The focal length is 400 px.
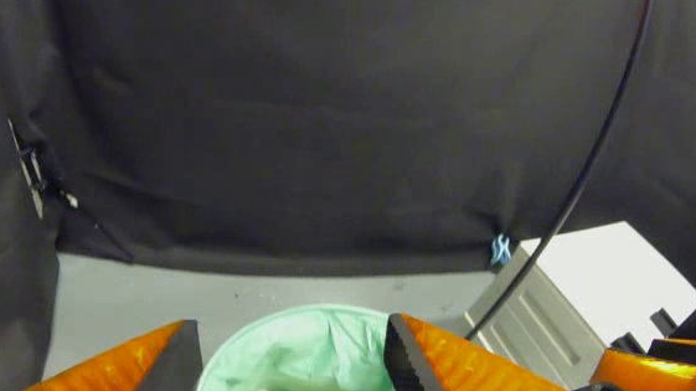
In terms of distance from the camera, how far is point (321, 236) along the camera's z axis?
3.710 feet

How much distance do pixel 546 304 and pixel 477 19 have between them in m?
0.666

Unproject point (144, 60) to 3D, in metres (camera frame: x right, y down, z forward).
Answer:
(-0.407, -0.306, 0.682)

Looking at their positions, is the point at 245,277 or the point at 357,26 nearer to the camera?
the point at 357,26

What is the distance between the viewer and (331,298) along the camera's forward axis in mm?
1129

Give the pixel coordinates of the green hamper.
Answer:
[293,371]

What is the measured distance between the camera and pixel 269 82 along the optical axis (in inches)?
30.60

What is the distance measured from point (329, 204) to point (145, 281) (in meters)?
0.564

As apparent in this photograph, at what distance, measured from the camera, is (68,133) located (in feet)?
2.420

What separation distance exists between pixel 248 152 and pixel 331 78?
0.881 ft

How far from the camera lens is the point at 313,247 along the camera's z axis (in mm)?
1156

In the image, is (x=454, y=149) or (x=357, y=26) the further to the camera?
(x=454, y=149)

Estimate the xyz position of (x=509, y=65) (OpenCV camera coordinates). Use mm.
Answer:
(391, -333, 838)

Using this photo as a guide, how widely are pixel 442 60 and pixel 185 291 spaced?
926 millimetres

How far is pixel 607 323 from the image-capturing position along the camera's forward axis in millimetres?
538

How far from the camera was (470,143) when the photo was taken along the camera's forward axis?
96.5 cm

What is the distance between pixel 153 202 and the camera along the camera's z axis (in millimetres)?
927

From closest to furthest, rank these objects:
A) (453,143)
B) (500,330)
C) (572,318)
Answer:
(572,318)
(500,330)
(453,143)
